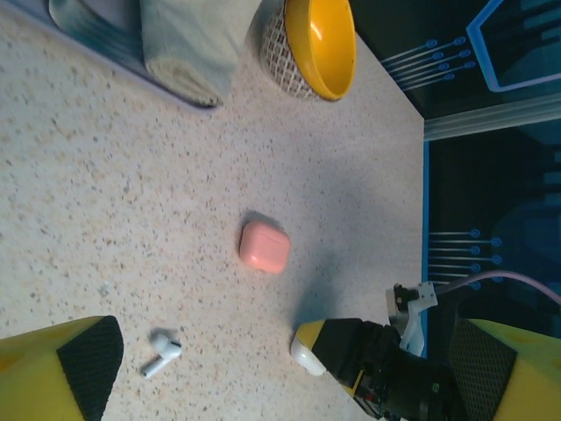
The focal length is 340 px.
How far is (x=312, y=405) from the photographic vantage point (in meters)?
0.398

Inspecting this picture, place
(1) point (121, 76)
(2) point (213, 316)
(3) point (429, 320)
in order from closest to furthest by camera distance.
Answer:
(1) point (121, 76) → (2) point (213, 316) → (3) point (429, 320)

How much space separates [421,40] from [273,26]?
364 mm

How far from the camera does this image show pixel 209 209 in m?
0.300

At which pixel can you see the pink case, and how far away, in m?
(264,246), 0.322 m

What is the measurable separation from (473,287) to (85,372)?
2.568 ft

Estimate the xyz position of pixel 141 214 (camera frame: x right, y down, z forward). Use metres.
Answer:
(-0.103, 0.003, 0.252)

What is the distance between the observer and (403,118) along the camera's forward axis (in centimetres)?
68.9

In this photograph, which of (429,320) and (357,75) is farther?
(429,320)

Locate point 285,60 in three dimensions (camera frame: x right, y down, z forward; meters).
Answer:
(0.005, -0.138, 0.315)

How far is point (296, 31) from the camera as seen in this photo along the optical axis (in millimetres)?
298

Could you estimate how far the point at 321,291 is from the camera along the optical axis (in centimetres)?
42.7

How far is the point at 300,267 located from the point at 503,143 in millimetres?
607

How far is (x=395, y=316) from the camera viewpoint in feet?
1.163

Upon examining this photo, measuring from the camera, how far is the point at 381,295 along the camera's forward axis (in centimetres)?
56.1

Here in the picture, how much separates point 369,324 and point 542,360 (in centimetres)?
28.8

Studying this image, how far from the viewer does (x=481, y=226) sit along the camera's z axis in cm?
72.5

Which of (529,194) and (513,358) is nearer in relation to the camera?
(513,358)
